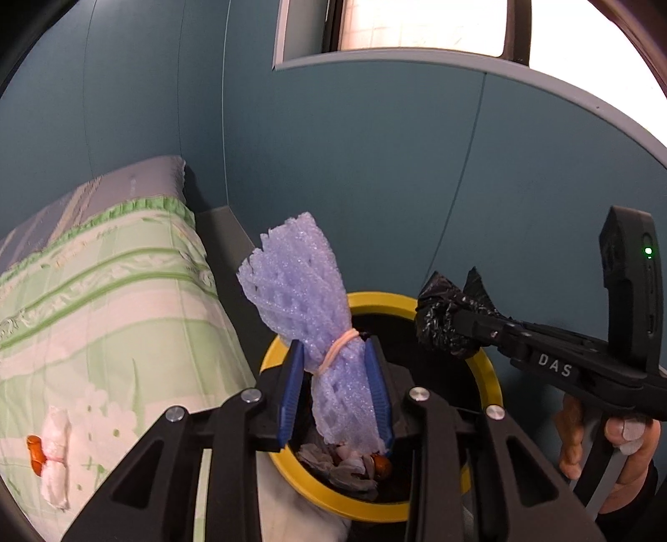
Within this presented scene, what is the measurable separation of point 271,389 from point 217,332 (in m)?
0.297

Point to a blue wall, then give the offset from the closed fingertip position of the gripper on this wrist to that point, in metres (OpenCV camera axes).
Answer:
[375, 175], offset (0.076, -0.231, 0.303)

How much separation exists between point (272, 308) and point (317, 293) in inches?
0.94

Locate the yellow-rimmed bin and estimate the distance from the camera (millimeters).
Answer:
(488, 375), 253 millimeters

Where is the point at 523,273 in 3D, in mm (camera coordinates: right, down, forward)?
(244, -13, 263)

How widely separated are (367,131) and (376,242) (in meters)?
0.219

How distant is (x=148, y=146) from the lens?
1020 mm

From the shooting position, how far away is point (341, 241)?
1.963ft

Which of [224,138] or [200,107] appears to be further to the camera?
[224,138]

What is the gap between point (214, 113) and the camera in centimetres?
113.8

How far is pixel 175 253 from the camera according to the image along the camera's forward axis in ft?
1.363

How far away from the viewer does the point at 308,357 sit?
11.5cm

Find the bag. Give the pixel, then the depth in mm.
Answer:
[446, 325], 188 mm

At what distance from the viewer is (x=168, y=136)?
3.479 feet

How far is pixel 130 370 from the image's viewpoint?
221mm

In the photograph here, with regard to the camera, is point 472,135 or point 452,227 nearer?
point 472,135

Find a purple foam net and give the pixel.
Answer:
(304, 300)

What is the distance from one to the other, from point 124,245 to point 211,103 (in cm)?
123.0

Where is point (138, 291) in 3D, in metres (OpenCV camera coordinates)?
(-0.299, 0.011, 0.309)

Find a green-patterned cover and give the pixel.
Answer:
(104, 317)

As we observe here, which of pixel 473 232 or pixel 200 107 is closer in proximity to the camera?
pixel 473 232

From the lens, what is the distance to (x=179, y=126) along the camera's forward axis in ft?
3.496
